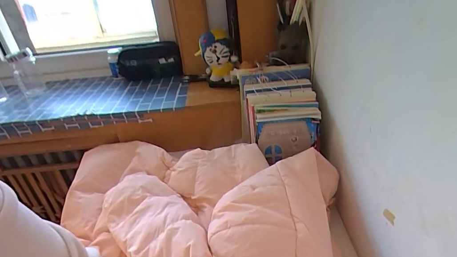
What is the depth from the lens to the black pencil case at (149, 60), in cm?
99.7
